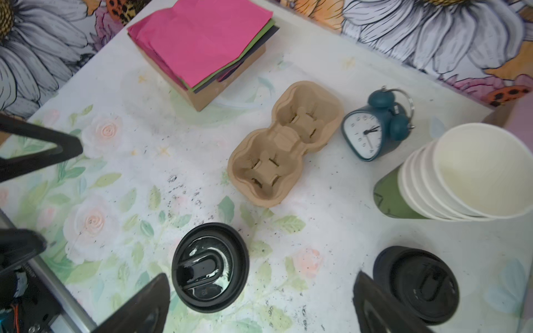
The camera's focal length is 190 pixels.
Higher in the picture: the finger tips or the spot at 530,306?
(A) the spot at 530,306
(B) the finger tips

(B) the finger tips

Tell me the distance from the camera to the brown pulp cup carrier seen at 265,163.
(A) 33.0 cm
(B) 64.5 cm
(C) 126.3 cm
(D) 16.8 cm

(A) 33.0 cm

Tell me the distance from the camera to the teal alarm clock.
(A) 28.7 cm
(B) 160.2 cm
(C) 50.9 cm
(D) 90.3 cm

(A) 28.7 cm

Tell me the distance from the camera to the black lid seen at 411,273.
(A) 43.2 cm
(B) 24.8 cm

(B) 24.8 cm

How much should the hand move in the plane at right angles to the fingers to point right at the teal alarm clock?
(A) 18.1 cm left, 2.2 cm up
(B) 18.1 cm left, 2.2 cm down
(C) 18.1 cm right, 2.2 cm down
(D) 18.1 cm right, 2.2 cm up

(D) 18.1 cm right, 2.2 cm up

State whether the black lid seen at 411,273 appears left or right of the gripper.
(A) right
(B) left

(A) right

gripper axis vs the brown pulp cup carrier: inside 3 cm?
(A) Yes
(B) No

(B) No

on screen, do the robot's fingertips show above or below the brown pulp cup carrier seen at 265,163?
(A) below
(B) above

(A) below

